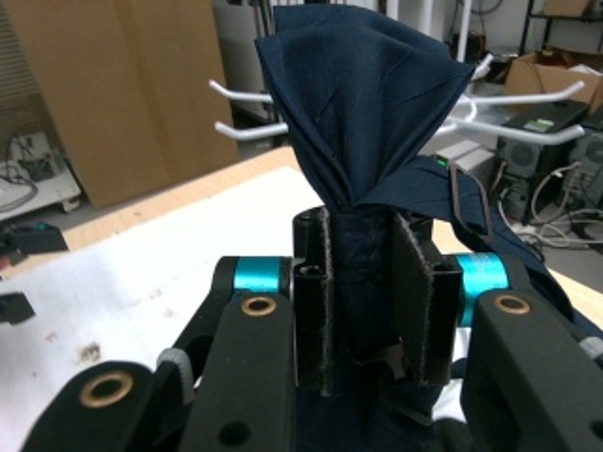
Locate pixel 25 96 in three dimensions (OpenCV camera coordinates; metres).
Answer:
(-1.433, -0.672, 2.168)

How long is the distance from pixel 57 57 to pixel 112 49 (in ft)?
0.659

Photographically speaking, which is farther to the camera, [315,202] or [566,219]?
[566,219]

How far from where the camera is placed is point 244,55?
218.1 cm

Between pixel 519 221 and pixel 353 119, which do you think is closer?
pixel 353 119

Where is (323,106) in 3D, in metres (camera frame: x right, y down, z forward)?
(0.005, -0.028, 0.095)

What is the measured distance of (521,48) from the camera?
2680 mm

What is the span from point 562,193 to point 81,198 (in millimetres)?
2104

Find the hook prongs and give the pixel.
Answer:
[244, 132]

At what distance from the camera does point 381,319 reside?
96 millimetres

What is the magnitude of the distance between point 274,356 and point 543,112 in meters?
1.727

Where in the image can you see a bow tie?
(360, 123)

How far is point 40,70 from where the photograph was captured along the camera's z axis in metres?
1.583

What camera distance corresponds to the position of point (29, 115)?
220.9 cm

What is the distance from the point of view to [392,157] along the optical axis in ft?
0.313

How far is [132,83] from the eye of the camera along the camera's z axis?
5.865 ft

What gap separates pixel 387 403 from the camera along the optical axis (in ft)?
0.289

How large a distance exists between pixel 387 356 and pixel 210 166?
2186mm

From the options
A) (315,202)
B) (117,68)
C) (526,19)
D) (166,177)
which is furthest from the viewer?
(526,19)
